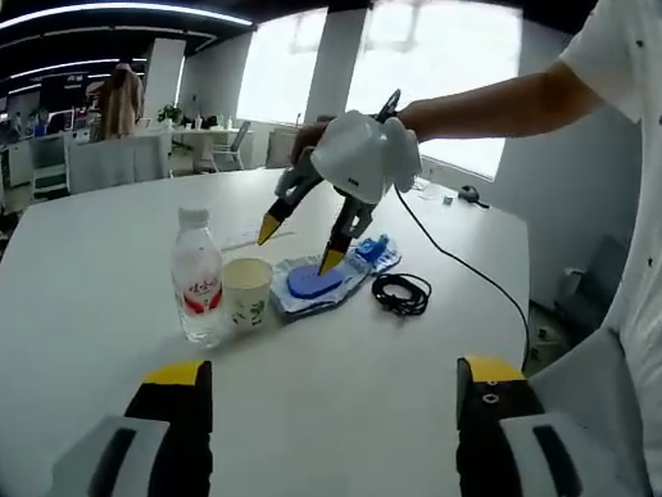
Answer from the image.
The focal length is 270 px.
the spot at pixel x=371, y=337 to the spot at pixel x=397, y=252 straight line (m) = 0.3
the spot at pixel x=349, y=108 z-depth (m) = 2.8
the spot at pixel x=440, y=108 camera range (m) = 0.3
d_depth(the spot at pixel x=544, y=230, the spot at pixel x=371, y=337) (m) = 1.4
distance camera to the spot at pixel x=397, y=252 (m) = 0.6
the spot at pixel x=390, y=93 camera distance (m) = 2.4
